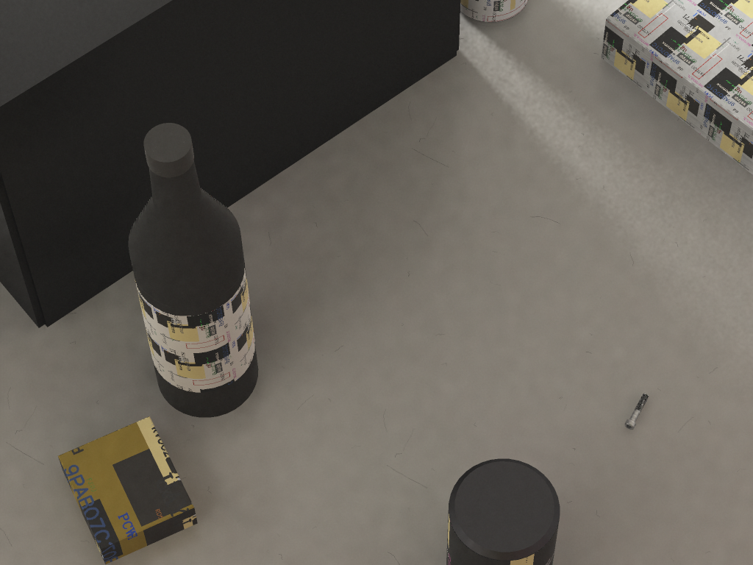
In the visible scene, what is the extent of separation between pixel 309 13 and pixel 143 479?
0.36 m

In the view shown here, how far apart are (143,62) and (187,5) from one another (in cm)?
5.0

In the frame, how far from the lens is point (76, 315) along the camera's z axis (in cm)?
158.2

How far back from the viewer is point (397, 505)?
1496 mm

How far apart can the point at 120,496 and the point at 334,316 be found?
222 millimetres

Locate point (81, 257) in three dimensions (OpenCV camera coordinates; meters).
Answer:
(-0.219, -0.019, 1.539)

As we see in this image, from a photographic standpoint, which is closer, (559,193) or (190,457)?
(190,457)

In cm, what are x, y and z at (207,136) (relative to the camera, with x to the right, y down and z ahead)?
(-12.5, -10.8, 153.7)

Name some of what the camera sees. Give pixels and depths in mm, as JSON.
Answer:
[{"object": "can", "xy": [502, 516], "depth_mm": 1371}, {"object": "bottle", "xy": [192, 285], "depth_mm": 1375}]

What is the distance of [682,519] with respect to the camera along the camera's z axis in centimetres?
148.8

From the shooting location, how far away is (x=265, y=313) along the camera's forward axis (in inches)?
62.23

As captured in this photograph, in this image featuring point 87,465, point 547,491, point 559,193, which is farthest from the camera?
point 559,193

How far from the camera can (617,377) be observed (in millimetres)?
1548

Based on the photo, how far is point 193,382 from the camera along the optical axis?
1488 mm

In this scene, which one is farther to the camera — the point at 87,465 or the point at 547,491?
the point at 87,465

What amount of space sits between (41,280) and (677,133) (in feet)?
1.70

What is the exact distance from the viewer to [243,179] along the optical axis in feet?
5.30

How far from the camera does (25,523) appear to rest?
1493mm
